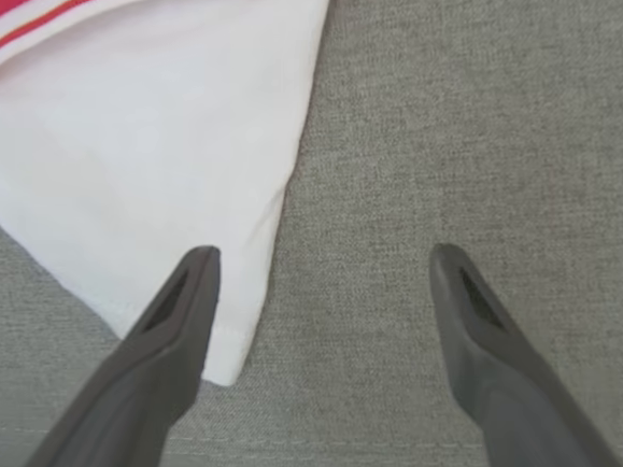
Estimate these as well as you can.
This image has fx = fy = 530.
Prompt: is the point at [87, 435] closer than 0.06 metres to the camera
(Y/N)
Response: N

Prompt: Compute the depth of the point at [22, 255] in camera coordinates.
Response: 0.174 metres

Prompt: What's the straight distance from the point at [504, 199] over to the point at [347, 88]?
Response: 0.049 metres

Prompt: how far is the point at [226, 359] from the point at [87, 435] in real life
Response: 0.081 metres

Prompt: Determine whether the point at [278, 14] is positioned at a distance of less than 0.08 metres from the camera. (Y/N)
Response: N

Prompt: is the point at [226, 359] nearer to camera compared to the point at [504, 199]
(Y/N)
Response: N

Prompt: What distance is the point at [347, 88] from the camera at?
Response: 0.137 metres

